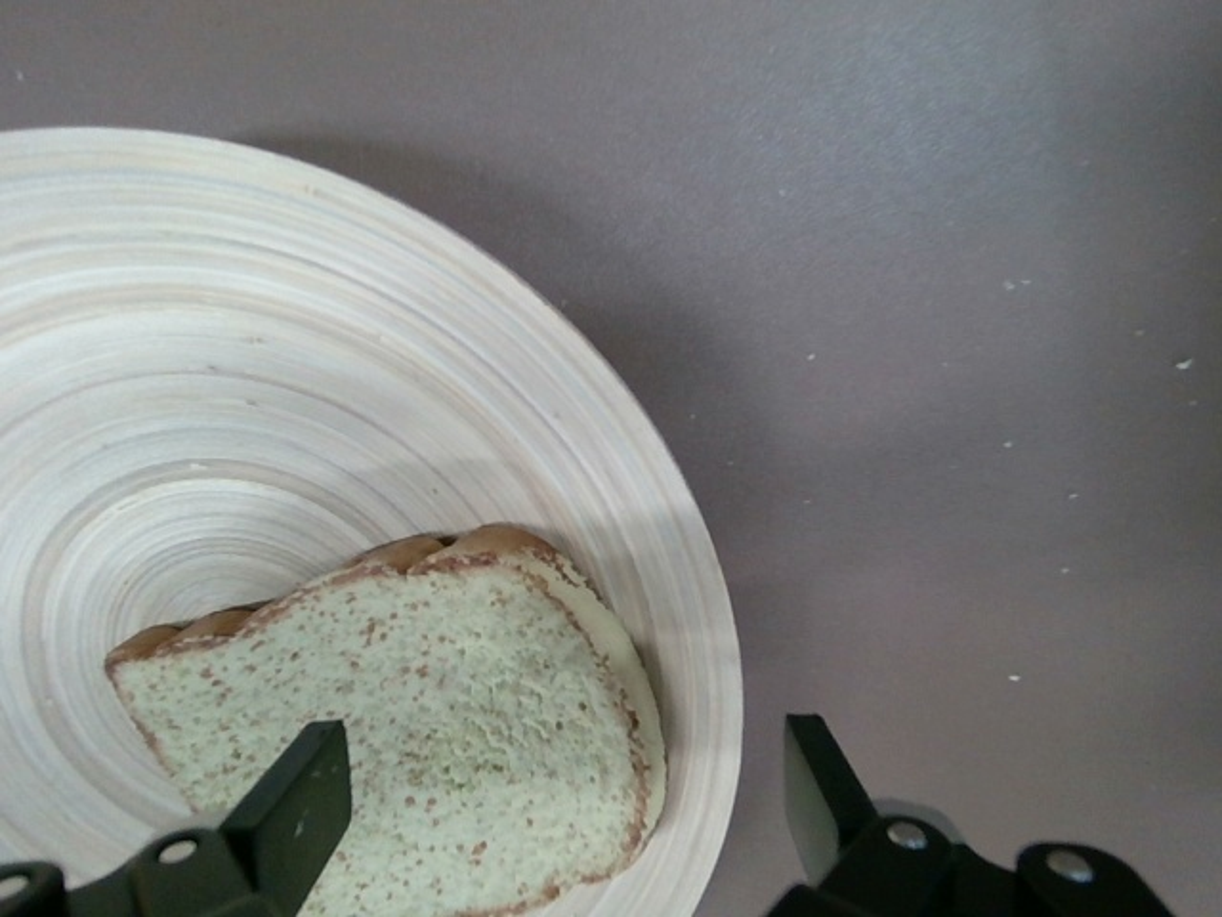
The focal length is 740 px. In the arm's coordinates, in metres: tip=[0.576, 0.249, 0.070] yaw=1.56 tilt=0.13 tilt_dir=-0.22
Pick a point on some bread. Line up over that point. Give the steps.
Bread: pixel (485, 686)
Where the gripper would land: (573, 678)
Error right in the picture ≈ -0.023 m
Error up in the picture ≈ -0.004 m
Picture right, in the arm's axes = (cos(yaw), sin(yaw)) = (cos(1.56), sin(1.56)) = (0.011, 1.000)
Picture up, in the arm's axes = (-sin(yaw), cos(yaw)) = (-1.000, 0.011)
Move = error right × picture right + error up × picture up = -0.023 × (0.011, 1.000) + (-0.004) × (-1.000, 0.011) = (0.004, -0.023) m
Target = tip + move = (0.576, 0.249) + (0.004, -0.023) = (0.580, 0.226) m
Length of the move = √(0.004² + (-0.023)²) = 0.023 m
Already lined up (within 0.02 m)? 0.023 ≥ 0.02, so no
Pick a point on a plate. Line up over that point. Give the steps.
Plate: pixel (270, 377)
Where the gripper would land: (573, 678)
Error right in the picture ≈ -0.079 m
Error up in the picture ≈ 0.073 m
Picture right, in the arm's axes = (cos(yaw), sin(yaw)) = (cos(1.56), sin(1.56)) = (0.011, 1.000)
Picture up, in the arm's axes = (-sin(yaw), cos(yaw)) = (-1.000, 0.011)
Move = error right × picture right + error up × picture up = -0.079 × (0.011, 1.000) + 0.073 × (-1.000, 0.011) = (-0.074, -0.078) m
Target = tip + move = (0.576, 0.249) + (-0.074, -0.078) = (0.502, 0.171) m
Length of the move = √((-0.074)² + (-0.078)²) = 0.108 m
Already lined up (within 0.02 m)? 0.108 ≥ 0.02, so no
